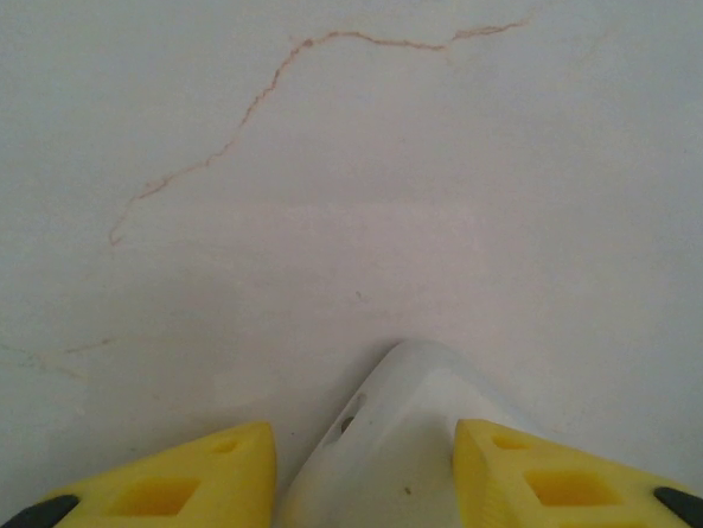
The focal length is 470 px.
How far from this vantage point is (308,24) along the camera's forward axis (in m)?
0.112

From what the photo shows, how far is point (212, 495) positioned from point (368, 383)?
0.046m

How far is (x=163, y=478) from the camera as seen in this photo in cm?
7.0

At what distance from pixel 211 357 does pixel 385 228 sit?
5.0cm

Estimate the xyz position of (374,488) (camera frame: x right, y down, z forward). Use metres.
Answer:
(0.004, 0.043, 0.089)

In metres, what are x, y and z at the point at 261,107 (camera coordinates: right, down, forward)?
(-0.020, -0.035, 0.105)

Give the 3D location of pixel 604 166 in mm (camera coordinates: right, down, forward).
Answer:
(78, -30, 143)

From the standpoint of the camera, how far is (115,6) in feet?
0.316

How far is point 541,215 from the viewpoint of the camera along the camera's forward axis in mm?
132

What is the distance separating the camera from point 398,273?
0.371 feet

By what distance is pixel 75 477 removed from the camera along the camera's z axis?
0.276 ft

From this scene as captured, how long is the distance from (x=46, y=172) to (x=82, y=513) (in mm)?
62

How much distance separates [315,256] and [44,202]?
5.4 cm

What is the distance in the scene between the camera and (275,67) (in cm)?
10.8

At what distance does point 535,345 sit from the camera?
0.126 m

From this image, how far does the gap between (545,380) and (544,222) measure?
0.144 feet

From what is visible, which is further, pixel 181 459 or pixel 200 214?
pixel 200 214

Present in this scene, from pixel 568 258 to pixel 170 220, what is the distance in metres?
0.107

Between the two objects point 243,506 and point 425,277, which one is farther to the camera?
point 425,277

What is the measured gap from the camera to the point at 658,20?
161 millimetres

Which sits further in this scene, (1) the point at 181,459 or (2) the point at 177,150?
(2) the point at 177,150

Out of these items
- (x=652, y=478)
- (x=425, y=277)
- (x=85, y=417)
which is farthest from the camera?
(x=425, y=277)

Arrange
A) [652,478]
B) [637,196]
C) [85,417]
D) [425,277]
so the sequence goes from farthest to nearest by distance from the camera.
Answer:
1. [637,196]
2. [425,277]
3. [85,417]
4. [652,478]
